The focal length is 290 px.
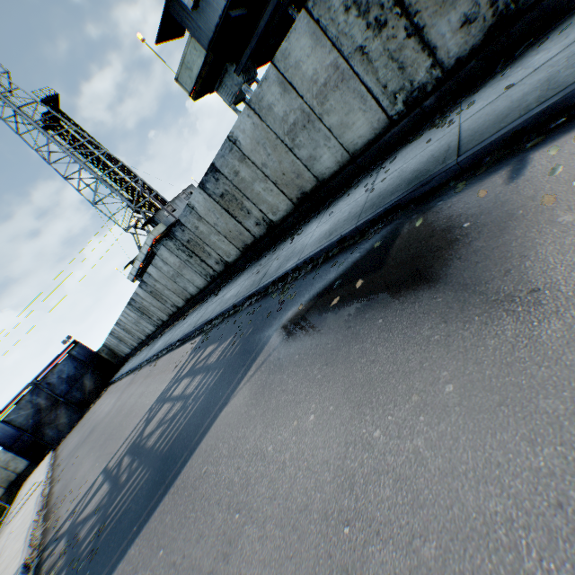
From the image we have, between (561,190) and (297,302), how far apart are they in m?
3.95

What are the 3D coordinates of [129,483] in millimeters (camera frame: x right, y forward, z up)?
(-3203, 5840, -3988)

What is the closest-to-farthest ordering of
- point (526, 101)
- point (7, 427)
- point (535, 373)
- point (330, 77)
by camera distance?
point (535, 373) → point (526, 101) → point (330, 77) → point (7, 427)

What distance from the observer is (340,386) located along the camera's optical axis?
3.01 m

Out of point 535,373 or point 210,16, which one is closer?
point 535,373

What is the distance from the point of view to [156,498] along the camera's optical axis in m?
4.48

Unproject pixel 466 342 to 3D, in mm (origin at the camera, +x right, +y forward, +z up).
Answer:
(1399, 2244, -431)

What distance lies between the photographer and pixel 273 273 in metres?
7.88

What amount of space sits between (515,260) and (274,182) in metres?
7.60

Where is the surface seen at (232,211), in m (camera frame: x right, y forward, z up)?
(-2.03, 10.58, 2.79)

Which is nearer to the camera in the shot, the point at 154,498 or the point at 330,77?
the point at 154,498

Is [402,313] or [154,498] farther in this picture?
[154,498]

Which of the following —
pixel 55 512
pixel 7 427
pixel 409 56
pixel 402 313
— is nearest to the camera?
pixel 402 313

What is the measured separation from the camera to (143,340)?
2662 centimetres

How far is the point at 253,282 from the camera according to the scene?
9102 millimetres

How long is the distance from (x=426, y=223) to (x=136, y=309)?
73.3ft

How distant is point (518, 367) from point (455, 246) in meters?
1.65

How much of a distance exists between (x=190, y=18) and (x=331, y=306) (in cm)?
1171

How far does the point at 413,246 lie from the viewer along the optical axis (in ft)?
12.4

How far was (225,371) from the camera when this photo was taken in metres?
6.08

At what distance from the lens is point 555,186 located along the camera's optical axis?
264cm

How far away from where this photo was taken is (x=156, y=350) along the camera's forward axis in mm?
17375

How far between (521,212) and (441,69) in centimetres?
467
